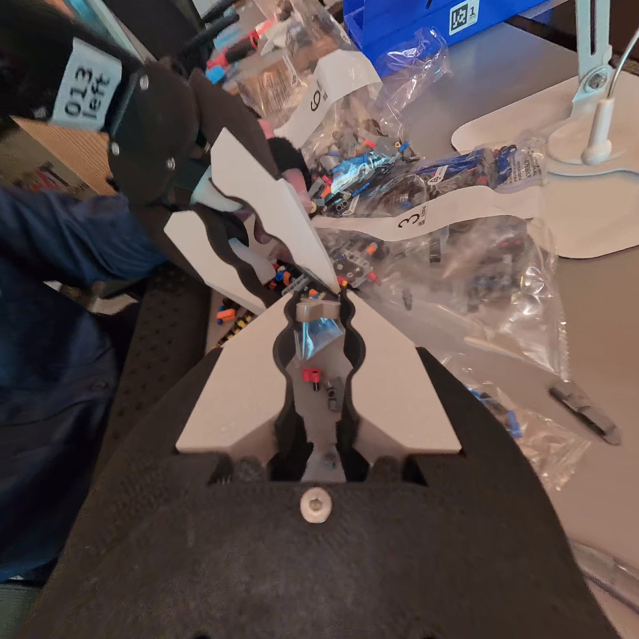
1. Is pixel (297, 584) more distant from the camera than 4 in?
no
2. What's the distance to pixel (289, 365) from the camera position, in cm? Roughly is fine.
Estimated at 25 cm.
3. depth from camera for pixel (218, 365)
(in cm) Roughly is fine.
Looks like 9 cm.
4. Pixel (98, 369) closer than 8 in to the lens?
no
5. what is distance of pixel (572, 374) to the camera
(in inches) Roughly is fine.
It's roughly 7 in from the lens.
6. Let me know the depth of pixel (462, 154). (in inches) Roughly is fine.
It's about 11 in away.
